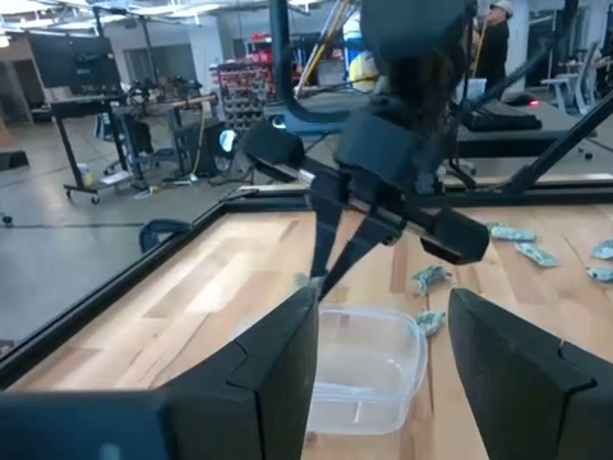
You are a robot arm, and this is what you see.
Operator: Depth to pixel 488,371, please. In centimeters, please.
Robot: 7.9cm
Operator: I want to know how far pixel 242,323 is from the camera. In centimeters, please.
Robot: 40.1cm
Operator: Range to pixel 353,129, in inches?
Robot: 10.3in
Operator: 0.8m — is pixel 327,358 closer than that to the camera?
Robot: yep
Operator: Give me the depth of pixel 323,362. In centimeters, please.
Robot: 32.6cm
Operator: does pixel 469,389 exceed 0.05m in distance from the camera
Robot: yep
